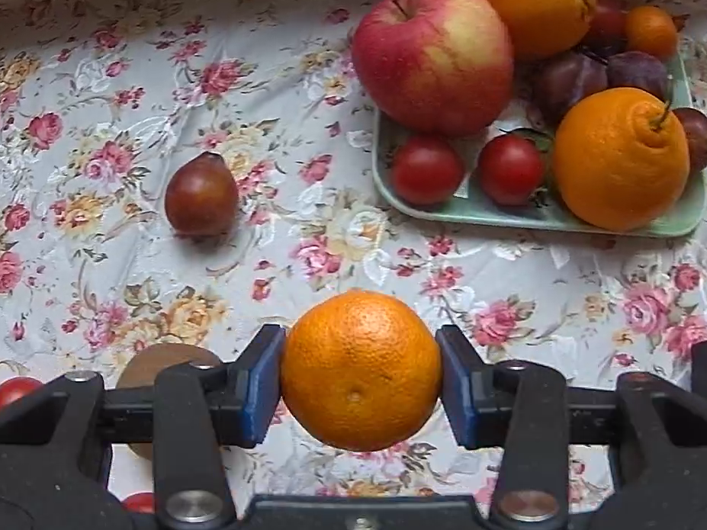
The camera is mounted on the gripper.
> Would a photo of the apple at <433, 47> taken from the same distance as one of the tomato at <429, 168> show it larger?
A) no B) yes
B)
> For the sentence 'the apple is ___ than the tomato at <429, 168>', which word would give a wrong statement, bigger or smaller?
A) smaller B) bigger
A)
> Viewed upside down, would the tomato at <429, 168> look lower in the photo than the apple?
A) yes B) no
B)
